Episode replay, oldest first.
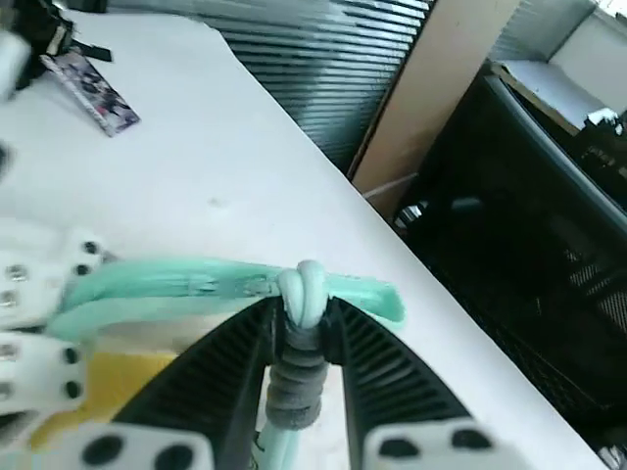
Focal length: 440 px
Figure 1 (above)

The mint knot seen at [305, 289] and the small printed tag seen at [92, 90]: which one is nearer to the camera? Looks like the mint knot.
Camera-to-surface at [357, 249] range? Close to 20 inches.
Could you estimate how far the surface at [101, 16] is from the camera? I'd say 24 inches.
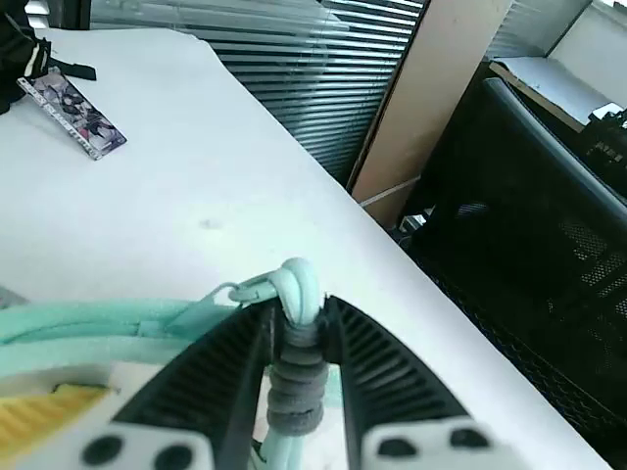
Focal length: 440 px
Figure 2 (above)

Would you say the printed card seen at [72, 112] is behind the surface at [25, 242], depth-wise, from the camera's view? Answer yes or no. Yes
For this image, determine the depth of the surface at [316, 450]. Depth: 13 inches.
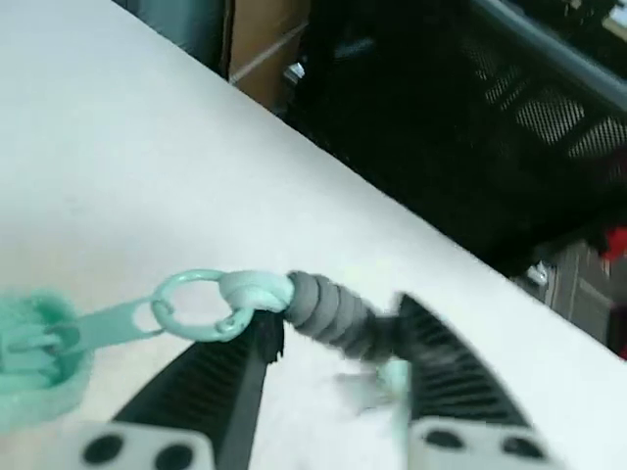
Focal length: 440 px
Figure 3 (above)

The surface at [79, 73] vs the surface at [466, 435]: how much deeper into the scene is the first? It's 12 inches deeper.
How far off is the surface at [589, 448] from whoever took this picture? It's about 14 inches away.
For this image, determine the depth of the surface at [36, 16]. 16 inches.
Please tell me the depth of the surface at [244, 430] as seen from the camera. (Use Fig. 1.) Roughly 4 inches.
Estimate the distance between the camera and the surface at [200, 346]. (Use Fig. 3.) It's about 4 inches away.
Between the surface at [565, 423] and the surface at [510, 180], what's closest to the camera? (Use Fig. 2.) The surface at [565, 423] sits closer.
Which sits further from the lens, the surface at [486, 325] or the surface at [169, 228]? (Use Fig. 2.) The surface at [486, 325] is the farther one.
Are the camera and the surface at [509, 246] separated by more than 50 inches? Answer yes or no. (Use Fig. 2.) No
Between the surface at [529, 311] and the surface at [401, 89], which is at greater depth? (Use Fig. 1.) The surface at [401, 89], it's more distant.
